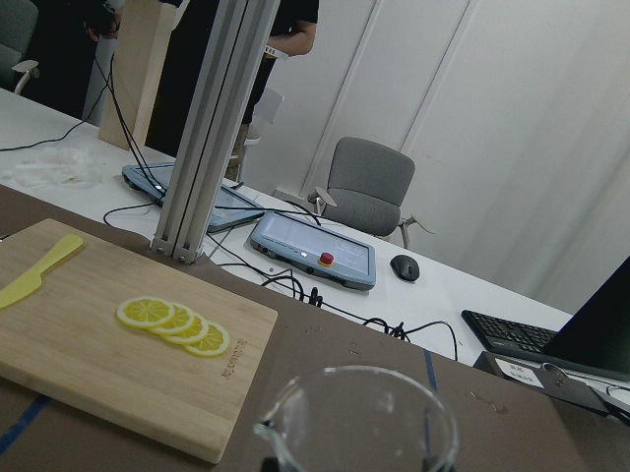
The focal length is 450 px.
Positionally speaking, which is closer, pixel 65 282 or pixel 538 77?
pixel 65 282

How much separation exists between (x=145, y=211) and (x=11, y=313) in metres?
0.549

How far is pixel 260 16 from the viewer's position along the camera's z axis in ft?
1.721

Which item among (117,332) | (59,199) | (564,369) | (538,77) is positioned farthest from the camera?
(538,77)

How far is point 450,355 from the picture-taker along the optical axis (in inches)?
35.53

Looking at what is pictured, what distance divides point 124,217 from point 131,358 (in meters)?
0.539

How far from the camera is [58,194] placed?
90.6 centimetres

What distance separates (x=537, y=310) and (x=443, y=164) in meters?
1.325

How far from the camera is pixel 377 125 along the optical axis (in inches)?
96.27

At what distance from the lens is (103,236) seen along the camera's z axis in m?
0.631

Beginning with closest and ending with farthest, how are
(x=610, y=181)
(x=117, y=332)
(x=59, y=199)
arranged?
(x=117, y=332) < (x=59, y=199) < (x=610, y=181)

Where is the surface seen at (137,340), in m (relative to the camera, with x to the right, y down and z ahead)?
(-0.182, 0.108, 0.462)

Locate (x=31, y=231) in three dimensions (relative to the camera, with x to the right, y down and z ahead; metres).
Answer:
(-0.349, -0.004, 0.558)

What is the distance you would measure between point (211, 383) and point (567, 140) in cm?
248.2

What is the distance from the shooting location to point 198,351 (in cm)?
47.7

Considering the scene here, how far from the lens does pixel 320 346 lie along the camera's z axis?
0.600 m

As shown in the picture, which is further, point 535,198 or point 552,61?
point 535,198

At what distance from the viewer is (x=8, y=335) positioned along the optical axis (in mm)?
408

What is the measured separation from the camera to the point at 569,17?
7.197ft

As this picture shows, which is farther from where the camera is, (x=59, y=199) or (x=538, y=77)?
(x=538, y=77)

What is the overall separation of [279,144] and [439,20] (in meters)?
1.024

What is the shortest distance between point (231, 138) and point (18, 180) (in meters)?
0.563

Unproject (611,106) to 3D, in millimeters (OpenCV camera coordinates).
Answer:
(1494, -647, 2293)
